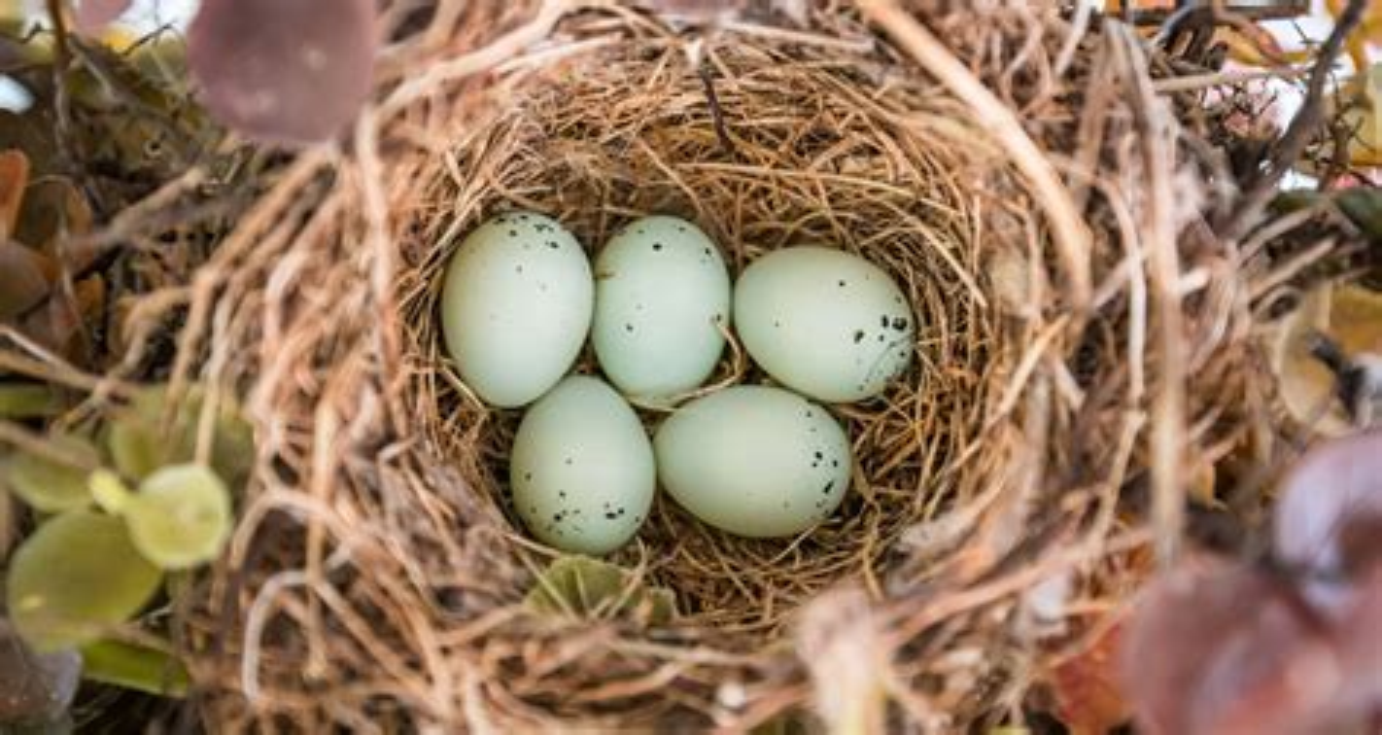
The nest lining at x=750, y=214 appears at a camera distance of 0.297 m.
The straight-line distance between the spot at pixel x=1118, y=42 and the twig at x=1164, y=301 is 0.027 m.
The spot at pixel x=768, y=520 sits 0.286 m from the camera.
